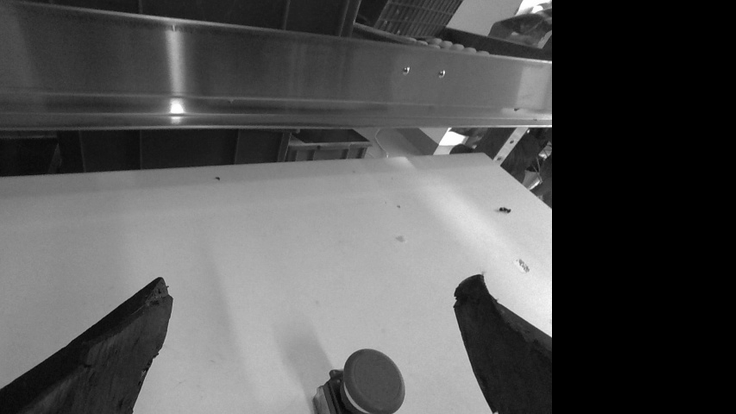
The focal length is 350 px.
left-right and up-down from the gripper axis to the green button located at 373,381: right by 4 cm, down by 11 cm
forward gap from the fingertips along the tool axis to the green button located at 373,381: 5 cm
